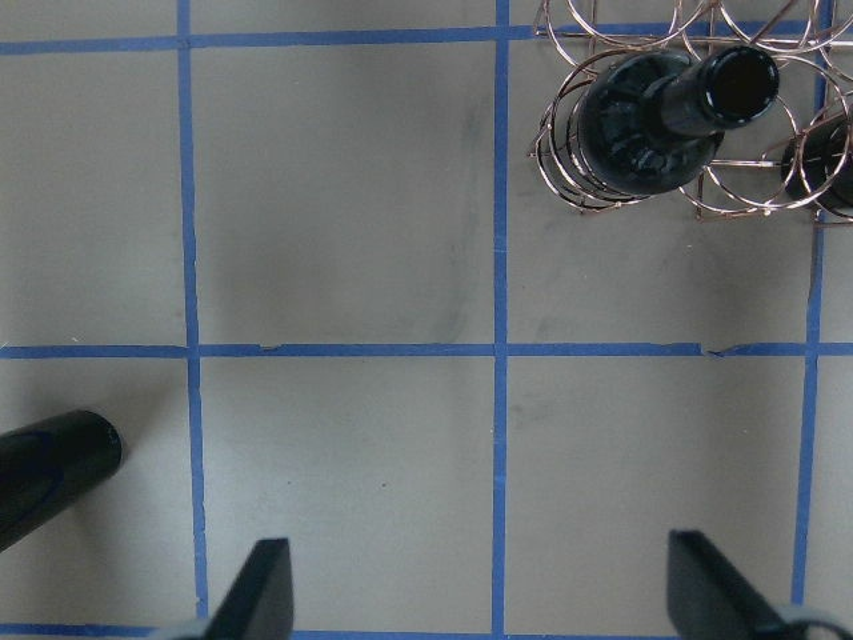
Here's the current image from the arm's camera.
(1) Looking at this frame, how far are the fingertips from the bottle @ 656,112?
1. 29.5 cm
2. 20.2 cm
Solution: 2.
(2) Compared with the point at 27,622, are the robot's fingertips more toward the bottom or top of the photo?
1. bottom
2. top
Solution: 2.
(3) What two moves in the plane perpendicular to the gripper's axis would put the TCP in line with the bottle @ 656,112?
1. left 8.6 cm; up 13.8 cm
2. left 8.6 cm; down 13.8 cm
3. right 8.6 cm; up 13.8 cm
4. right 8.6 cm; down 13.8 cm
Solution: 3.
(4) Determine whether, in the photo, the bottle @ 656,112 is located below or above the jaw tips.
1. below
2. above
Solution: 2.
